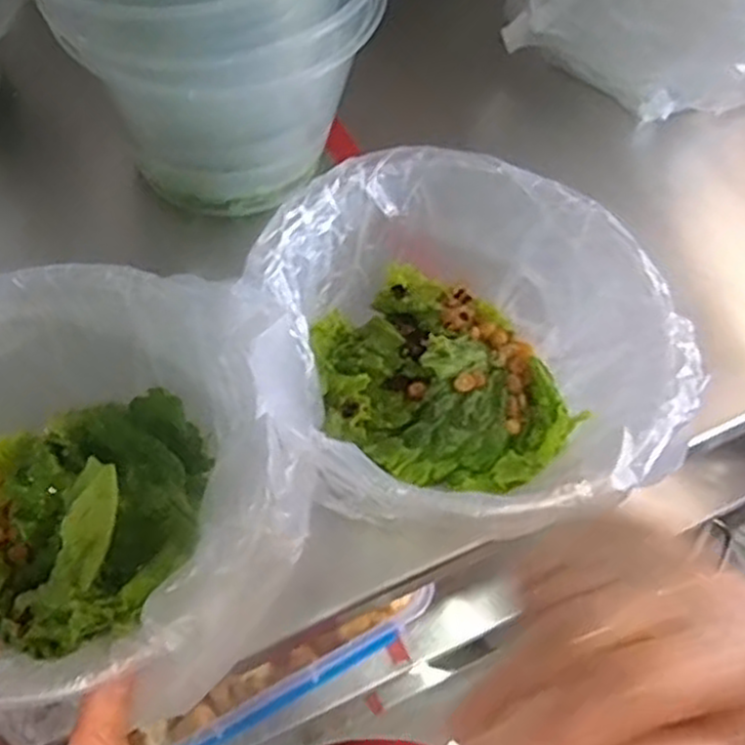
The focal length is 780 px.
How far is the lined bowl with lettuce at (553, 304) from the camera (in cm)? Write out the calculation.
Opposite edges: (292, 333), (696, 336)
Real span ≈ 18.1 cm
Span in the image = √((696 - 292)² + (336 - 333)²) = 404 px
Depth = focal length · real span / span in the image = 780 · 18.1 / 404 = 34.9 cm
